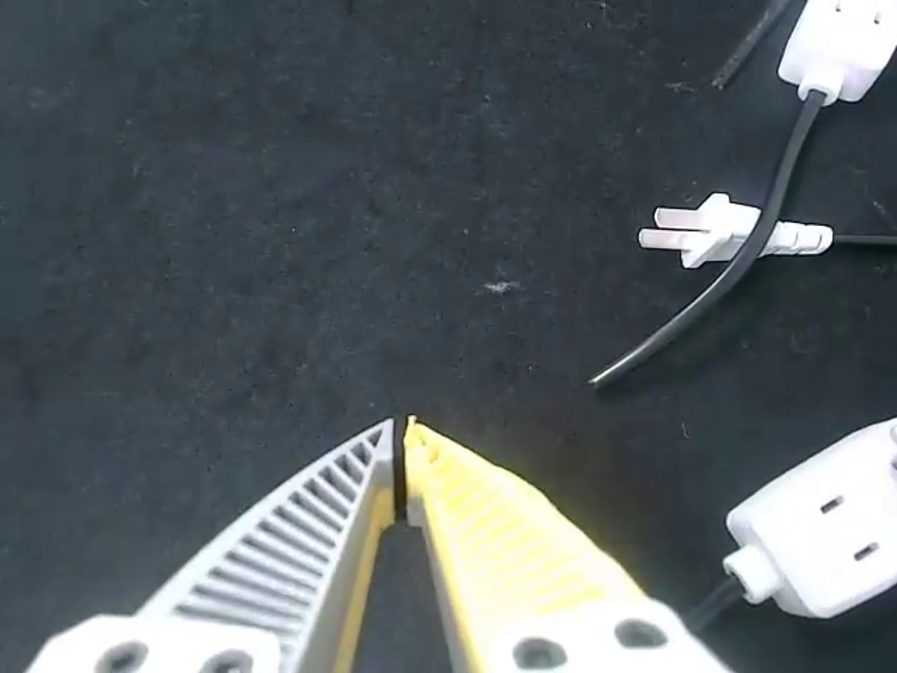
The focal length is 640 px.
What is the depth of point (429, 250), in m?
0.203
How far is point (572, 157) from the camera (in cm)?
21.0
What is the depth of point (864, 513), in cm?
14.6
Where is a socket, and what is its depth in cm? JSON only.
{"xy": [827, 526], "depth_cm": 14.6}
